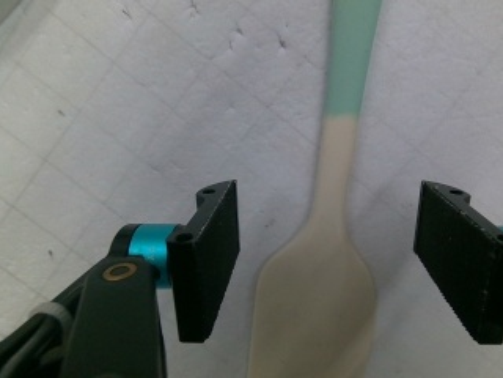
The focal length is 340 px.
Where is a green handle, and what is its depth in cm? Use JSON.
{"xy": [354, 27], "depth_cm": 10.9}
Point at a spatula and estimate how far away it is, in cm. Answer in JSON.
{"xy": [313, 333], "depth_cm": 11.8}
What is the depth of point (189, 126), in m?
0.112
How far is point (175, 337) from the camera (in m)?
0.119
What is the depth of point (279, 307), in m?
0.117
